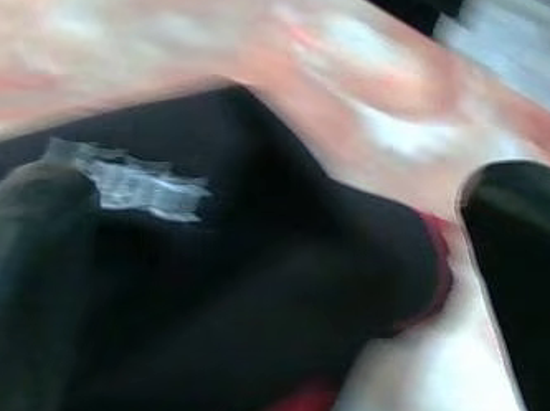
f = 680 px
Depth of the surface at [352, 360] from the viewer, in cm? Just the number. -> 18.4
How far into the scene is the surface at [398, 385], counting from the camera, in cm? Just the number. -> 18.0
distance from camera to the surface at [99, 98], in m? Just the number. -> 0.280
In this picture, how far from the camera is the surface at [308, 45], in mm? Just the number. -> 310
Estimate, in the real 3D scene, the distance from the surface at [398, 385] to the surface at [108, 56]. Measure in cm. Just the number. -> 20.2
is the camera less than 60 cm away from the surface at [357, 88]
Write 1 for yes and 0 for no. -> 1
